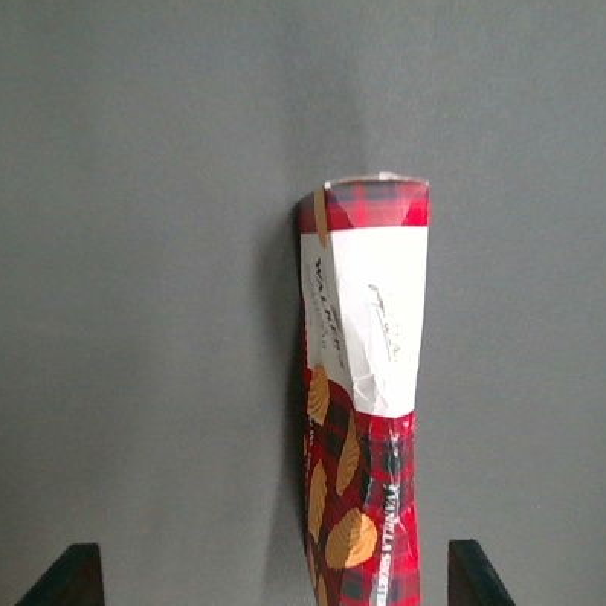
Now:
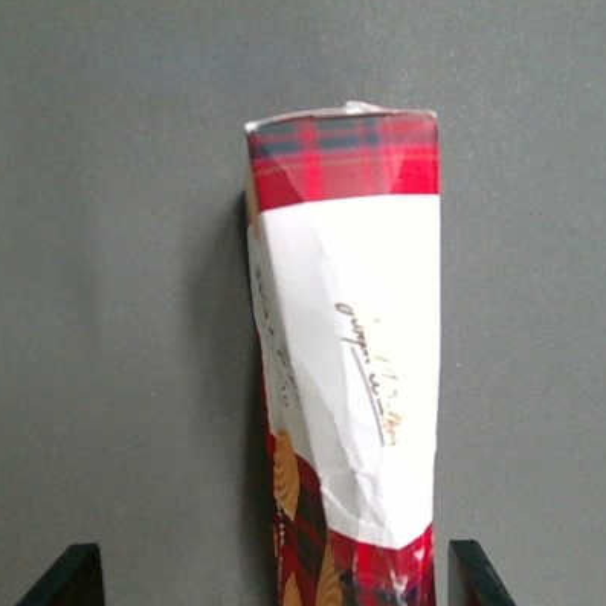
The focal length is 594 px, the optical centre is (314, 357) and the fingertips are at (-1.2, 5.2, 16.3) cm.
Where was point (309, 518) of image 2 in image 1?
[334, 421]
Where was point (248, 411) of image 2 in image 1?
[291, 354]
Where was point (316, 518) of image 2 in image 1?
[341, 417]
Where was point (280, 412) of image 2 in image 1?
[318, 353]
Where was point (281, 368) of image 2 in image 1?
[324, 322]
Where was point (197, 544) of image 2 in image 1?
[249, 445]
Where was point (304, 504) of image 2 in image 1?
[331, 412]
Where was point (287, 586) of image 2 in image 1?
[315, 471]
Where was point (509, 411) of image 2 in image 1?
[471, 363]
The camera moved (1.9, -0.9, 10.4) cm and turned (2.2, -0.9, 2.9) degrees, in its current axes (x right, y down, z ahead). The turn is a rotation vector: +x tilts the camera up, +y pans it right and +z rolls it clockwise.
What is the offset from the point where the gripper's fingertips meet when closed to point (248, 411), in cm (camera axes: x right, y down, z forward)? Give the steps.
In image 1: (291, 354)
Lens distortion: small
Corrected for the turn = (291, 354) rotated by (-2.2, 0.9, -2.9) degrees = (301, 378)
Parallax in x = 301 - 248 = 53 px
Pixels from centre = 301 - 314 = -13 px
Depth = (focal length × move right - pixels from centre × move ahead) / parallax = (594 × 1.9 - (-13) × 10.4) / 53 = (1128.6 - (-135.2)) / 53 = 1263.8 / 53 = 23.8 cm
Right of the camera = (x - centre x) × depth / focal length = (248 - 314) × 23.8 / 594 = -2.6 cm
Down from the camera = (y - centre y) × depth / focal length = (411 - 357) × 23.8 / 594 = 2.2 cm
From the fingertips = (right, down, depth) - fingertips = (-2.6, 2.2, 23.8) - (-1.2, 5.2, 16.3) = (-1.4, -3.0, 7.5) cm
Between the fingers? no
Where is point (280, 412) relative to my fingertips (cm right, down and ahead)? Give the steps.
In image 1: (318, 353)
Lens distortion: small
Corrected for the turn = (318, 353) rotated by (-2.2, 0.9, -2.9) degrees = (328, 375)
Parallax in x = 328 - 280 = 48 px
Pixels from centre = 328 - 314 = 14 px
Depth = (focal length × move right - pixels from centre × move ahead) / parallax = (594 × 1.9 - 14 × 10.4) / 48 = (1128.6 - 145.6) / 48 = 983 / 48 = 20.5 cm
Right of the camera = (x - centre x) × depth / focal length = (280 - 314) × 20.5 / 594 = -1.2 cm
Down from the camera = (y - centre y) × depth / focal length = (412 - 357) × 20.5 / 594 = 1.9 cm
From the fingertips = (right, down, depth) - fingertips = (-1.2, 1.9, 20.5) - (-1.2, 5.2, 16.3) = (0.0, -3.3, 4.2) cm
Between the fingers? no
